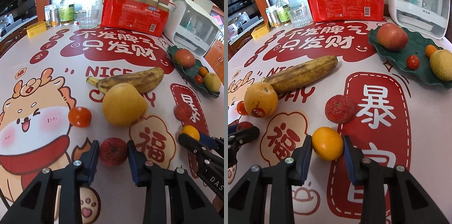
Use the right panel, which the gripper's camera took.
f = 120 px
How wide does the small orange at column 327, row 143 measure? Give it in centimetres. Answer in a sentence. Width-wise, the small orange at column 327, row 143 comes in at 3.1 cm.
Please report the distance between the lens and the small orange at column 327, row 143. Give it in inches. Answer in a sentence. The distance from the camera to the small orange at column 327, row 143 is 4.1 in.
